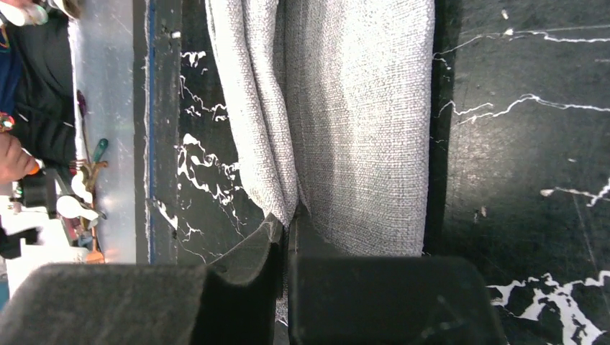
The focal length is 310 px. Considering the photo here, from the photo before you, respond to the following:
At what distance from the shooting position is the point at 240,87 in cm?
12.6

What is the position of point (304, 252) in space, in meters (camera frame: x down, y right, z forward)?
(0.021, 0.000, 0.087)

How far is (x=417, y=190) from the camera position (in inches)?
4.31

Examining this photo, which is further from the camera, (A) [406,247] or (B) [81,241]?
(B) [81,241]

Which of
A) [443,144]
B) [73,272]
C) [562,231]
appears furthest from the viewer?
[443,144]

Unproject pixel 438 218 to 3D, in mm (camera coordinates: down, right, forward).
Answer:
(15, 47, 111)

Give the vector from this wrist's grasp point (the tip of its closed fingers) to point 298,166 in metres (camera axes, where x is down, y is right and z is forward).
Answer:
(-0.022, 0.005, 0.003)

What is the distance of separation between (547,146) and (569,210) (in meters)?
0.018

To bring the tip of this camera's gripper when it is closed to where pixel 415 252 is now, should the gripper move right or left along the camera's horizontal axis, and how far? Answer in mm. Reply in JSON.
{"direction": "right", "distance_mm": 48}

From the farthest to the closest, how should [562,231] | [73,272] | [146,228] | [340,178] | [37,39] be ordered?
[37,39] → [146,228] → [340,178] → [562,231] → [73,272]

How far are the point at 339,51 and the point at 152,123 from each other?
0.257 meters

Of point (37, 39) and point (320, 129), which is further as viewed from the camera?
point (37, 39)

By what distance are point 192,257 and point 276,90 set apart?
196mm

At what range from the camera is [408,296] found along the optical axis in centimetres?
3.1

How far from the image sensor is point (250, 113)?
12.3 centimetres

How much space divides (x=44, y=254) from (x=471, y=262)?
2.383m

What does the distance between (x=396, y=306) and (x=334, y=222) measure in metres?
0.108

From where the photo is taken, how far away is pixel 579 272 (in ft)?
0.274

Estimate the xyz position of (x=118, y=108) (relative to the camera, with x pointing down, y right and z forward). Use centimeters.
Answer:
(-8.9, -24.6, 40.6)

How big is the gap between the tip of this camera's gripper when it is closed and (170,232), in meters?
0.200

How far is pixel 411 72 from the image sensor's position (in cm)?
10.5

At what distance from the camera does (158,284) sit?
3.2 centimetres

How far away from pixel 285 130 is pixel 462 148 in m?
0.066

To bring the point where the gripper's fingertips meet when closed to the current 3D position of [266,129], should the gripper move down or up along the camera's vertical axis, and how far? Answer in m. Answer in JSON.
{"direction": "up", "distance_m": 0.037}

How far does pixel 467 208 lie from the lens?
10.3 centimetres

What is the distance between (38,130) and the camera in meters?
0.834

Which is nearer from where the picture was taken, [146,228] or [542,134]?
[542,134]
